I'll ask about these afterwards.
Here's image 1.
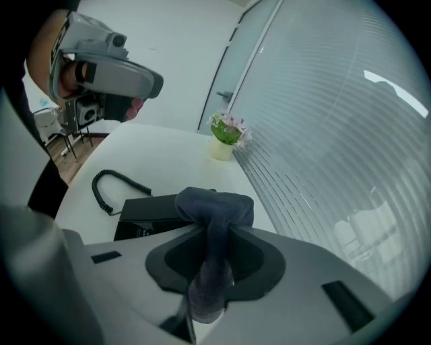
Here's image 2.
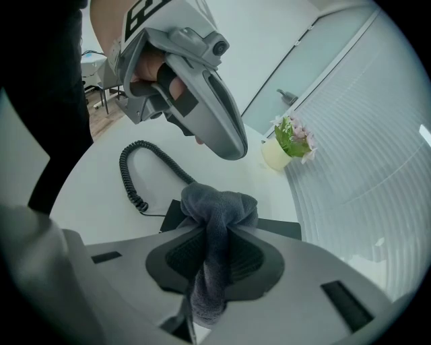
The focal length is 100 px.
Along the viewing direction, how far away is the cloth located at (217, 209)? 99 mm
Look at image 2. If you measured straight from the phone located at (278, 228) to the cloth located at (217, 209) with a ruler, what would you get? 89 mm
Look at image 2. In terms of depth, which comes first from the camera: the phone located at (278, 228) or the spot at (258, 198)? the phone located at (278, 228)
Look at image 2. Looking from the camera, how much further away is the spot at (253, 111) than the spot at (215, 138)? 991 mm
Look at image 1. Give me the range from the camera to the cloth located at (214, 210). 99 mm
